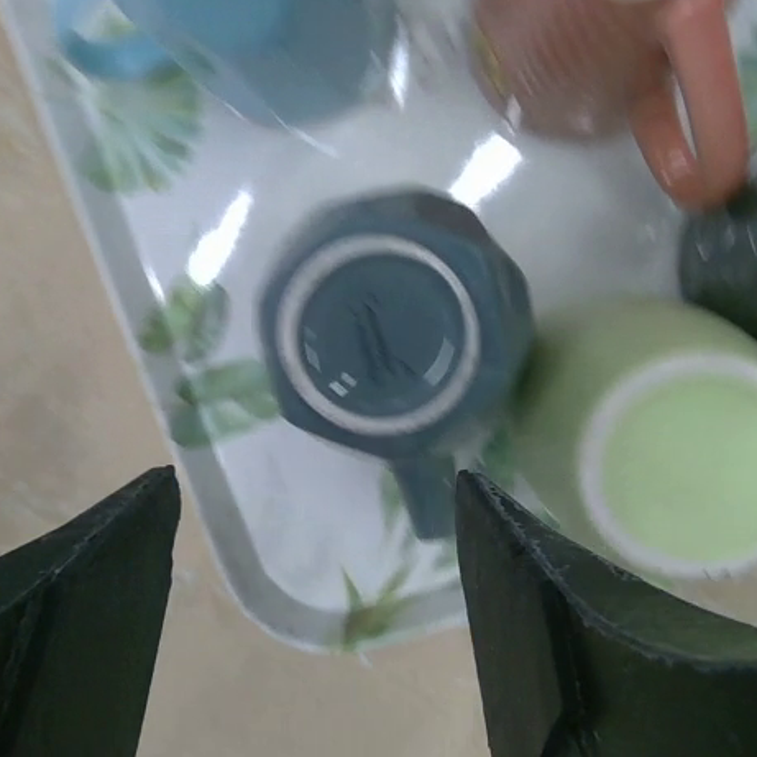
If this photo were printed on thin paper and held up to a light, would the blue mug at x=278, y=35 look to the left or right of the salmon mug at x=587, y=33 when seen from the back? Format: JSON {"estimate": "right"}
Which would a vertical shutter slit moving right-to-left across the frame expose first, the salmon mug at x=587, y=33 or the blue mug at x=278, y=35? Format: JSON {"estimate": "the salmon mug"}
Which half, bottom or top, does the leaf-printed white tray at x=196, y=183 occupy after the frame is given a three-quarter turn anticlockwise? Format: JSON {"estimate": "top"}
